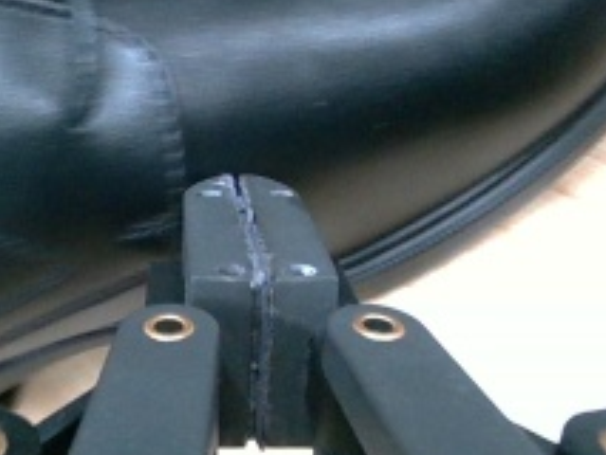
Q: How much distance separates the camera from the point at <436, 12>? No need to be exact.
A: Roughly 11 cm from the viewpoint.
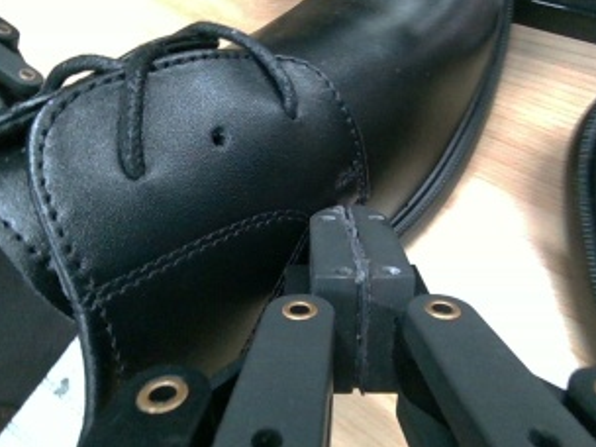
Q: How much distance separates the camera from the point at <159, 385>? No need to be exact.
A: Roughly 6 cm from the viewpoint.
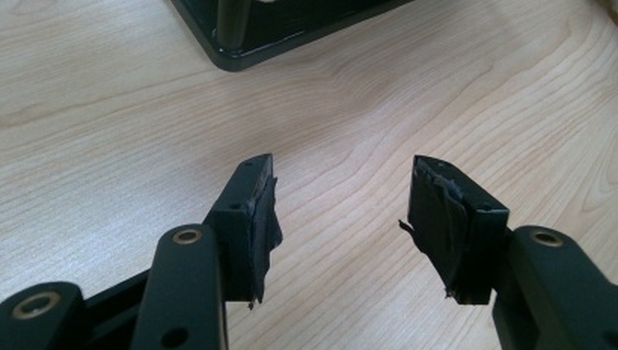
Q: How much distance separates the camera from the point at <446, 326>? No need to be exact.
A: Roughly 18 cm from the viewpoint.
